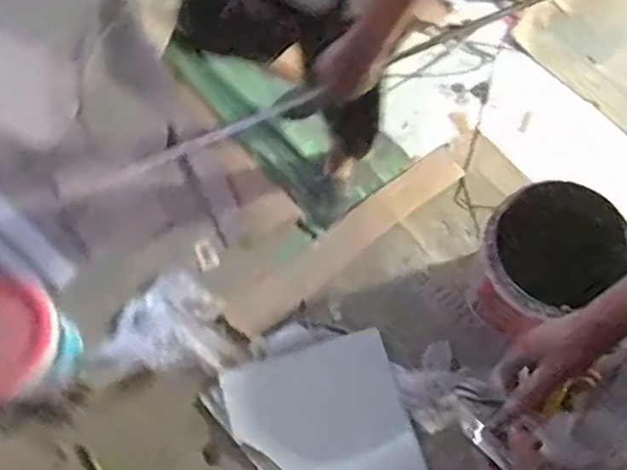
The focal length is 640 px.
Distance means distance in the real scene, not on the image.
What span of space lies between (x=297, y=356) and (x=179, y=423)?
34.6cm

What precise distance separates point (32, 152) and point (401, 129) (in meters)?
1.109

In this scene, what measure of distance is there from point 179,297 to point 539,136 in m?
1.216

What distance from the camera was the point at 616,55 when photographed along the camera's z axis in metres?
2.073

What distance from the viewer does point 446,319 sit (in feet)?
5.742

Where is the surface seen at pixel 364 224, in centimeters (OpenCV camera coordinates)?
(14.5, -3.0, 181.4)

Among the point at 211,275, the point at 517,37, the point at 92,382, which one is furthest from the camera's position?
the point at 517,37

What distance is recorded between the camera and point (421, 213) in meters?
1.830

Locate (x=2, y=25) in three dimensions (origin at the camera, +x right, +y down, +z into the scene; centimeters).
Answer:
(-110.3, -74.6, 227.3)

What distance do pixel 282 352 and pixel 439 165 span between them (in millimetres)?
743

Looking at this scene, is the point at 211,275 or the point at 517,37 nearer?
the point at 211,275

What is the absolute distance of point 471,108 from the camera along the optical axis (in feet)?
6.689

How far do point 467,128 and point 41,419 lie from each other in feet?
4.799

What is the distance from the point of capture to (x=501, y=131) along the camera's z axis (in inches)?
79.33

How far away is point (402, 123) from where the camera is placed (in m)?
2.001

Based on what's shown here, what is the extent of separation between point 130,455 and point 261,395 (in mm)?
352

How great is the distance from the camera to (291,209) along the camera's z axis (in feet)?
5.936

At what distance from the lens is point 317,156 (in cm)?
185.6

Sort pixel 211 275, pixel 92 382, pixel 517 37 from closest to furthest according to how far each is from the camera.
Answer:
pixel 92 382 < pixel 211 275 < pixel 517 37

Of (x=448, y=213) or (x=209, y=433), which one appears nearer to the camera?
(x=209, y=433)

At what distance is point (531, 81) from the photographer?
2060mm

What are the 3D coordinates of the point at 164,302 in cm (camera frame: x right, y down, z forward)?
(-39.5, 17.8, 169.9)
